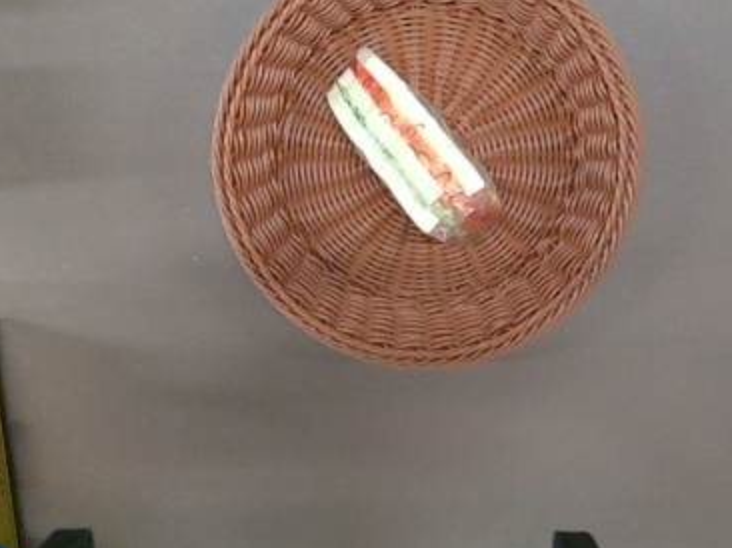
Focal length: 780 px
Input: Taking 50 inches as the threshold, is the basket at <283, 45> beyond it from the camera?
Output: nope
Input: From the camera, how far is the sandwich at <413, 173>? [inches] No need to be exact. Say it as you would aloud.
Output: nineteen inches
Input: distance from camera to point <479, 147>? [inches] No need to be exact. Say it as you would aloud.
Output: twenty-two inches
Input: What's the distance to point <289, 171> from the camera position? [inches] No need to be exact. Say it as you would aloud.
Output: twenty-three inches
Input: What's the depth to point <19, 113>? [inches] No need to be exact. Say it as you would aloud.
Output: twenty-four inches
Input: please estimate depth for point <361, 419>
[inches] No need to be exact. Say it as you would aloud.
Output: twenty-five inches
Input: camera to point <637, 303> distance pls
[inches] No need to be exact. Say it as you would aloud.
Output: twenty-four inches
